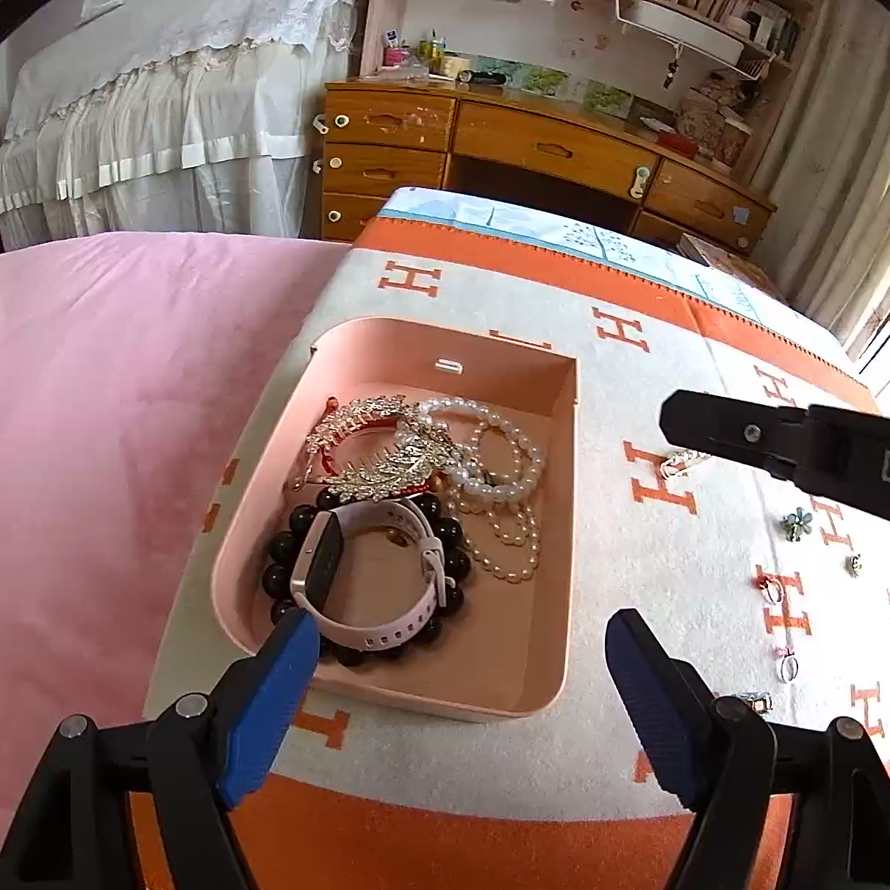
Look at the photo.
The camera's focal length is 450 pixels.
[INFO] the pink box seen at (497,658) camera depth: 18.7 centimeters
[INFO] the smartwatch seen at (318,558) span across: 6.0 centimeters
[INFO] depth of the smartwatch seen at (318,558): 17.2 centimeters
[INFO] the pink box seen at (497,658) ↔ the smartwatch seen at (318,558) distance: 8.7 centimeters
